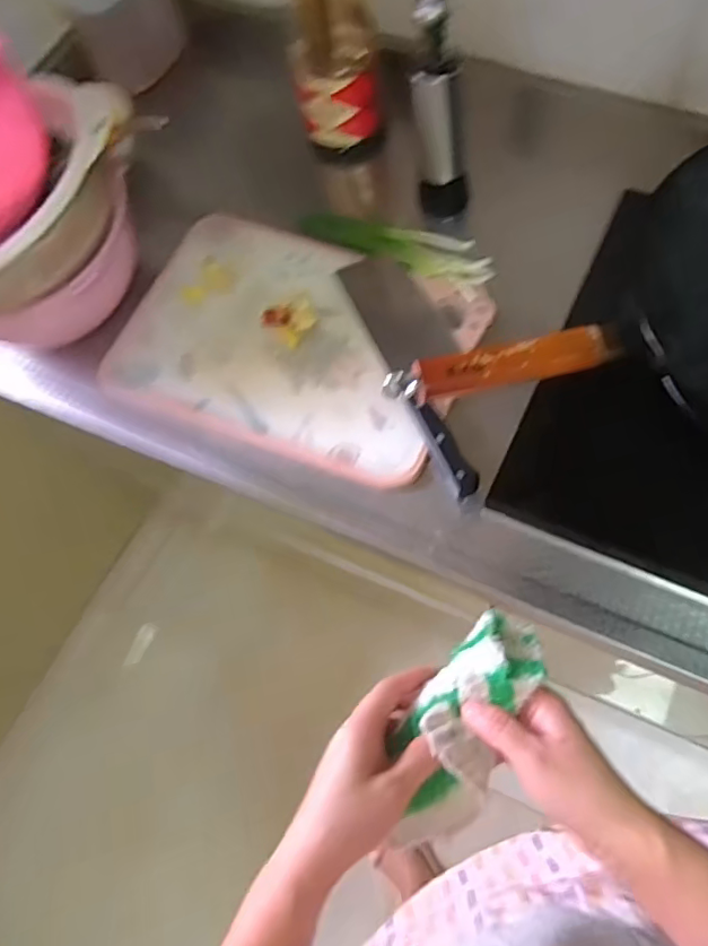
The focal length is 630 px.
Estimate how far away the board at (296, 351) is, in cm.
66.5
